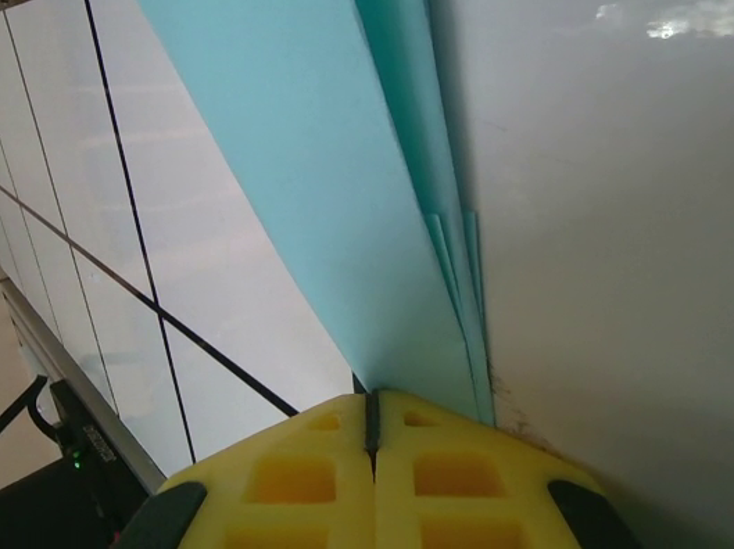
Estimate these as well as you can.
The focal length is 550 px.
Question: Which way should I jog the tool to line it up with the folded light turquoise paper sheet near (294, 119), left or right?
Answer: Left

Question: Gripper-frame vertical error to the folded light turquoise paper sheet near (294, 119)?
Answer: 2.0 in up

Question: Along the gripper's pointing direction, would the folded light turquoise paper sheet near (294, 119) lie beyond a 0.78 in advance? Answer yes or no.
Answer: No

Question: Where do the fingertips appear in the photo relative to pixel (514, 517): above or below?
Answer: Above

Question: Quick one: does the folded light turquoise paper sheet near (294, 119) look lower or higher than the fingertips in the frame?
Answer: Higher

